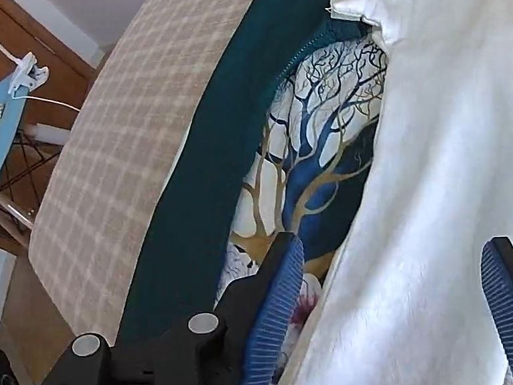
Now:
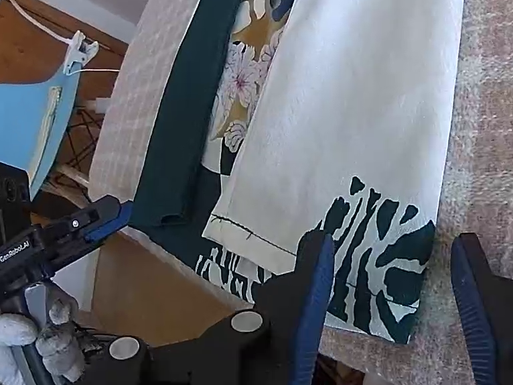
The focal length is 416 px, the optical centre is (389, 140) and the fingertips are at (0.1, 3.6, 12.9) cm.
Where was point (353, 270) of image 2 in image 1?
out of view
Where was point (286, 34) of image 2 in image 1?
[326, 310]
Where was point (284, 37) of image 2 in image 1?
[324, 313]
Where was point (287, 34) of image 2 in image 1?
[328, 312]
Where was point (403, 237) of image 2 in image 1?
out of view
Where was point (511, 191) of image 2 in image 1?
out of view
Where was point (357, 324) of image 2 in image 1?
out of view
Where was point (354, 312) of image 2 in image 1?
out of view
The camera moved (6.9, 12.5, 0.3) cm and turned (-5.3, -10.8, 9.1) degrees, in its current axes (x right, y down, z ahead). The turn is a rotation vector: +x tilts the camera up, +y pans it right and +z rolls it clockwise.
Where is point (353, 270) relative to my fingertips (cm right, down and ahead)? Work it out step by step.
Same point in image 1: out of view, so can't triangulate
Depth by eye ≈ 13.9 cm
Right of the camera ≈ -1.3 cm
Down from the camera ≈ 4.5 cm
Offset = (right, down, depth) - fingertips = (-1.3, 4.5, 13.9) - (0.1, 3.6, 12.9) = (-1.4, 0.9, 1.0) cm
Between the fingers? maybe
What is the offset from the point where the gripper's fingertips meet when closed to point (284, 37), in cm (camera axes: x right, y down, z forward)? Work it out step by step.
Same point in image 1: (324, 313)
Lens distortion: large, but it has little effect on this depth
Without the rotation = (324, 313) rotated by (5.3, 10.8, -9.1) degrees = (428, 270)
Disparity in y = 270 - 37 = 233 px
Pixels from centre = 270 - 140 = 130 px
Depth = (focal length × move down - pixels from centre × move ahead) / disparity = (416 × 12.5 - 130 × 0.3) / 233 = (5200 - 39) / 233 = 5161 / 233 = 22.2 cm
Right of the camera ≈ -5.8 cm
Down from the camera ≈ -5.7 cm
Offset = (right, down, depth) - fingertips = (-5.8, -5.7, 22.2) - (0.1, 3.6, 12.9) = (-5.9, -9.3, 9.3) cm
Between the fingers? no
